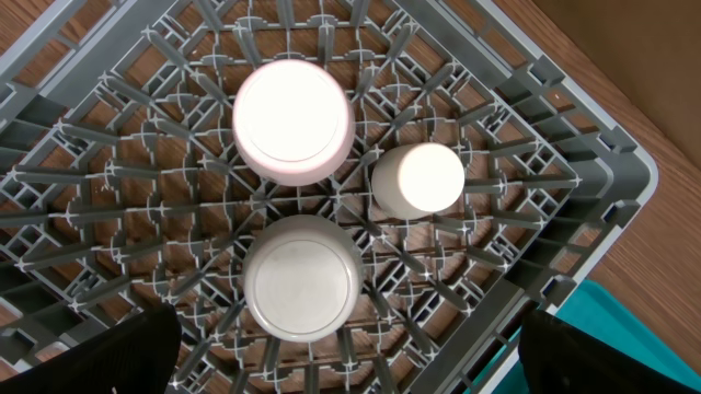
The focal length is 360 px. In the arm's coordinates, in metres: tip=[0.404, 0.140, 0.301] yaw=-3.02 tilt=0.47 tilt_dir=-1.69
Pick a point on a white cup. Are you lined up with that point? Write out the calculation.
White cup: at (420, 171)
Going straight down, the gripper lands at: (320, 237)
Gap right in the picture ≈ 0.079 m
Gap up in the picture ≈ 0.057 m
Picture right, in the arm's axes = (cos(yaw), sin(yaw)) = (cos(-3.02), sin(-3.02)) = (-0.993, -0.121)
Picture up, in the arm's axes = (-sin(yaw), cos(yaw)) = (0.121, -0.993)
Move = gap right × picture right + gap up × picture up = 0.079 × (-0.993, -0.121) + 0.057 × (0.121, -0.993) = (-0.072, -0.066) m
Target = tip + move = (0.404, 0.140) + (-0.072, -0.066) = (0.332, 0.074) m
Length of the move = √((-0.072)² + (-0.066)²) = 0.098 m
Lined up (within 0.02 m)? 0.098 ≥ 0.02, so no
